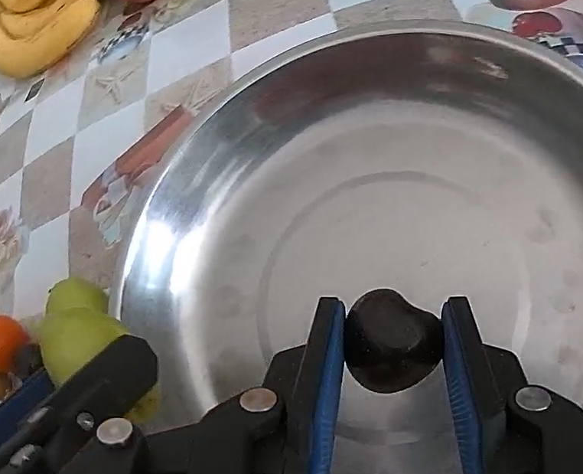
**Question:** I need to know which of the spot at pixel (62, 274) and the spot at pixel (425, 364) is farther from the camera.
A) the spot at pixel (62, 274)
B) the spot at pixel (425, 364)
**Answer:** A) the spot at pixel (62, 274)

**Question:** Give me the depth of the spot at pixel (465, 235).
A) 0.177 m
B) 0.122 m
C) 0.084 m
**Answer:** A) 0.177 m

**Question:** Identify the one closer to the camera: the spot at pixel (224, 384) or the spot at pixel (257, 22).
A) the spot at pixel (224, 384)
B) the spot at pixel (257, 22)
**Answer:** A) the spot at pixel (224, 384)

**Question:** Estimate the distance from the camera to the spot at pixel (221, 145).
A) 0.219 m
B) 0.063 m
C) 0.118 m
D) 0.406 m
**Answer:** A) 0.219 m

**Question:** How far off is the spot at pixel (313, 144) from whoever took this picture?
A) 0.316 m
B) 0.219 m
C) 0.105 m
D) 0.151 m
**Answer:** B) 0.219 m

